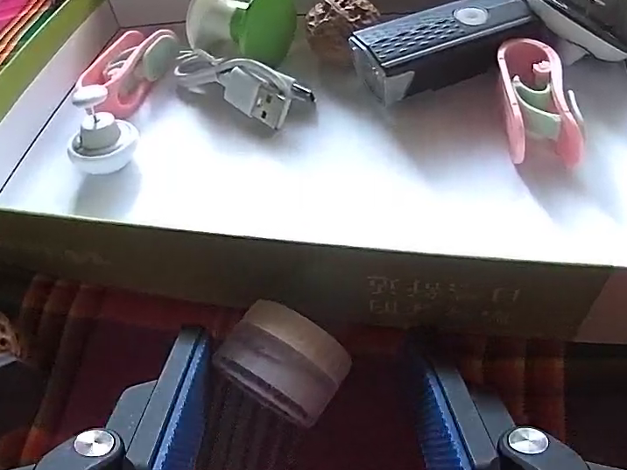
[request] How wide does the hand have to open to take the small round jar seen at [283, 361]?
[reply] About 26 millimeters across.
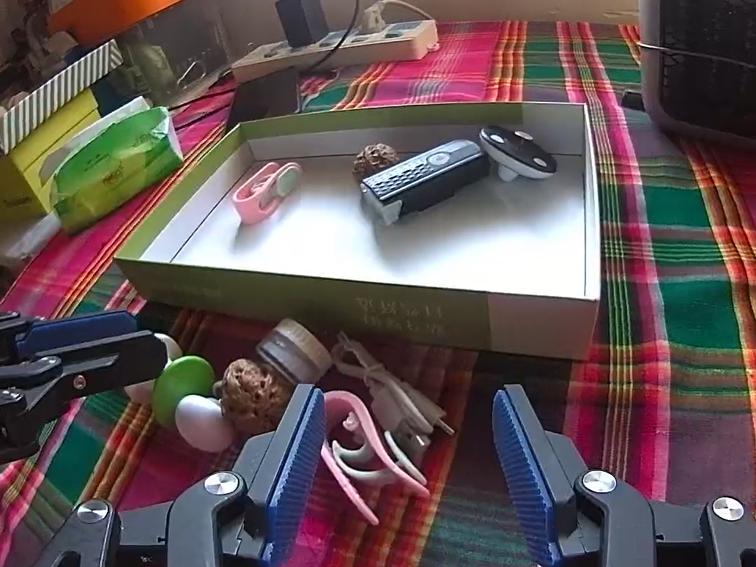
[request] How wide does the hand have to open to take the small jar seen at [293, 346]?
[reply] About 26 millimeters across.
